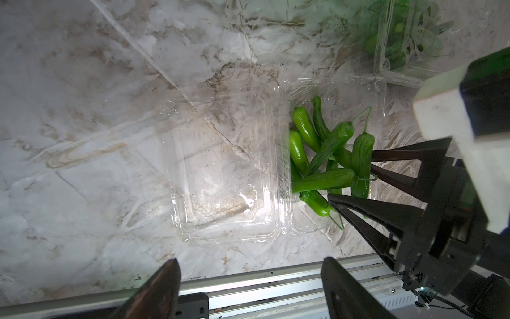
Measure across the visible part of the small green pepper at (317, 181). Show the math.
Physical size ≈ 7.4 cm
Opposite edges: (292, 185), (355, 176)
Size in the image = √((355 - 292)² + (185 - 176)²) = 64 px
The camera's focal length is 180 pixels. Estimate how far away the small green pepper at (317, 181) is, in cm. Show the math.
Depth = focal length · physical size / size in the image = 180 · 7.4 / 64 = 20.8 cm
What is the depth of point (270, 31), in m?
0.22
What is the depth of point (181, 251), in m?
0.24
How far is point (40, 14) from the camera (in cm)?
16.3
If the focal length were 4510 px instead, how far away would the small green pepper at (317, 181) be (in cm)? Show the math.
Depth = focal length · physical size / size in the image = 4510 · 7.4 / 64 = 521.5 cm
